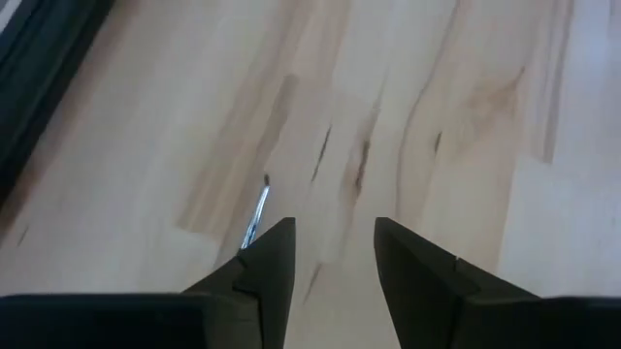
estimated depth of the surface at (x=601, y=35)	7.5 inches.
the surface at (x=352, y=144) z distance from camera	6.2 inches.
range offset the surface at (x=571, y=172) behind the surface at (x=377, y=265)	2.7 inches.
